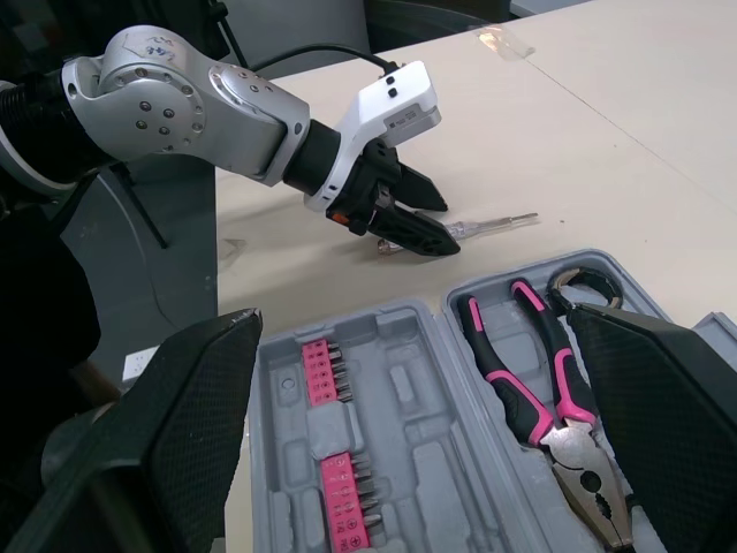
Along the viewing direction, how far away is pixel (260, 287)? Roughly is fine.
0.35 meters
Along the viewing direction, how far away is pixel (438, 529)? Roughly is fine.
0.21 meters
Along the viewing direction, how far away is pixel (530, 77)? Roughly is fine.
0.54 meters
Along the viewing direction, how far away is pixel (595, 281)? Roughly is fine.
0.29 meters
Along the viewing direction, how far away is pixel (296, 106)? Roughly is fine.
0.28 meters
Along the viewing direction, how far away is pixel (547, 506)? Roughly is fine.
0.21 meters
